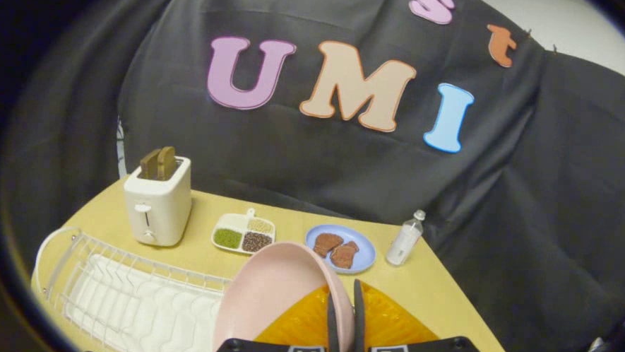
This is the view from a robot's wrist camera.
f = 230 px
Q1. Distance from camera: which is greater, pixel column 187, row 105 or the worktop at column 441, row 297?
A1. Pixel column 187, row 105.

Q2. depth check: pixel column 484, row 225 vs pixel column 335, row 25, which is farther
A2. Pixel column 484, row 225.

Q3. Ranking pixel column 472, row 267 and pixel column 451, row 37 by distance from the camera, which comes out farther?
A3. Pixel column 472, row 267.

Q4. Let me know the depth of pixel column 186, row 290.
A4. ~362 mm.

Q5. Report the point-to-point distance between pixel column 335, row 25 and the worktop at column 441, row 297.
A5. ~1076 mm.

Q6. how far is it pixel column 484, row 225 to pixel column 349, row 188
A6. ~709 mm.

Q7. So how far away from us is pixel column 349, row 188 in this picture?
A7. ~908 mm.

